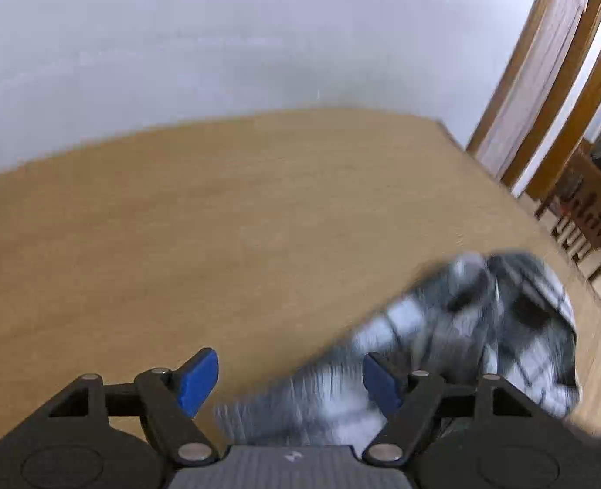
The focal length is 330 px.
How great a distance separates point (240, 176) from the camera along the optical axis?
0.470m

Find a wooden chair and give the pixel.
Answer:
(587,216)

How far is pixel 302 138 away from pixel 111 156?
13.35 inches

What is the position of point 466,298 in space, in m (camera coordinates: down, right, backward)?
(0.062, 0.202, -0.357)

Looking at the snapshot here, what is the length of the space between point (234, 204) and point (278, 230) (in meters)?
0.071

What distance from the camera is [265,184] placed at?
469 millimetres

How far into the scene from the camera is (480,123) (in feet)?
3.286

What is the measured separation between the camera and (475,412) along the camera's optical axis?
6.7 cm

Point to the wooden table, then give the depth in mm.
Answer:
(165, 252), 351 mm

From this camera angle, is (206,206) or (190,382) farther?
(206,206)

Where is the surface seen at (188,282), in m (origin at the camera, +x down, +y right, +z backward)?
(0.039, -0.119, -0.333)

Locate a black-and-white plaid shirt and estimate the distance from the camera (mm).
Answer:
(492,326), 333 mm

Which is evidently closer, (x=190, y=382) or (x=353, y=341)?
(x=190, y=382)

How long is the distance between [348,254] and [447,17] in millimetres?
676

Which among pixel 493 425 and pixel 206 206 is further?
pixel 206 206

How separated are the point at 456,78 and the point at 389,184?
1.761ft

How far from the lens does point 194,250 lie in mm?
362

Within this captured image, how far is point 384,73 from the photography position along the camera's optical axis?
66.6 centimetres

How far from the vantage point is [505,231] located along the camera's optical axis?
0.561 meters

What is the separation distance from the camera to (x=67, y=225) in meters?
0.341
